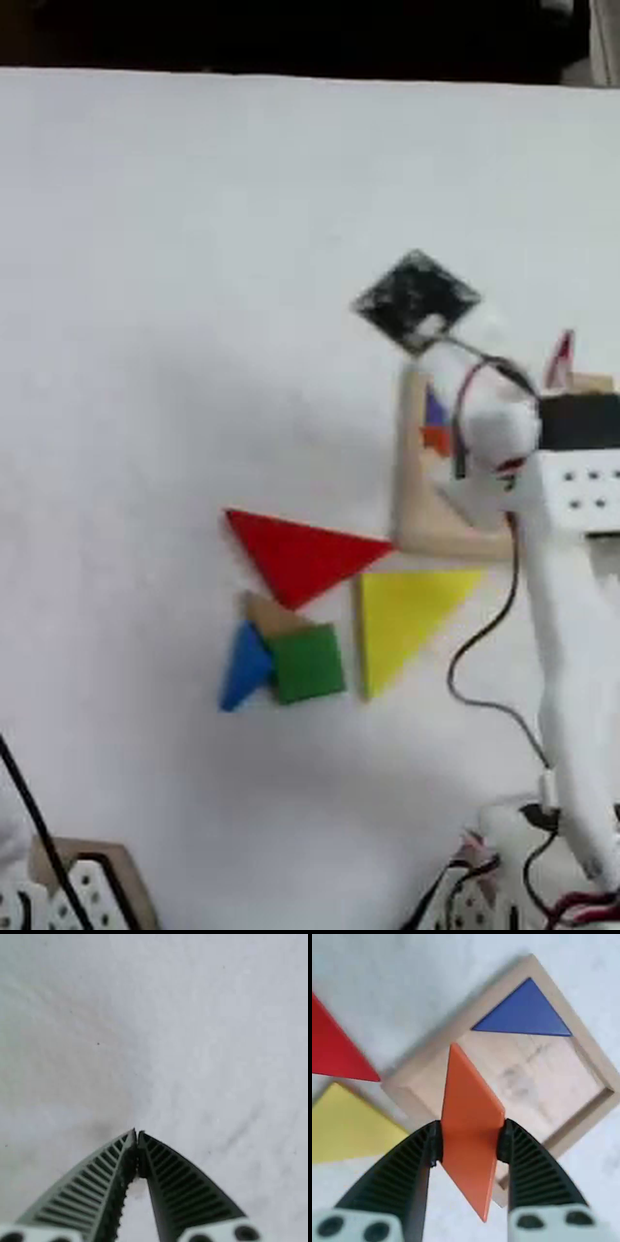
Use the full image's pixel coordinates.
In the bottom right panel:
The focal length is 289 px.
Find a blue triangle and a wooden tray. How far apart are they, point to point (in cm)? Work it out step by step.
Blue triangle: at (525, 1013), depth ≈ 18.2 cm
Wooden tray: at (583, 1037), depth ≈ 19.5 cm
Offset across the image ≈ 4.3 cm
Depth offset = 19.5 - 18.2 = 1.3 cm
Total distance = sqrt(offset across the image^2 + depth offset^2) = sqrt(4.3^2 + 1.3^2) = 4.5 cm
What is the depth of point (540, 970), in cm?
18.2
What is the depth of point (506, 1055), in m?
0.193
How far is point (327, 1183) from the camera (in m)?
0.187
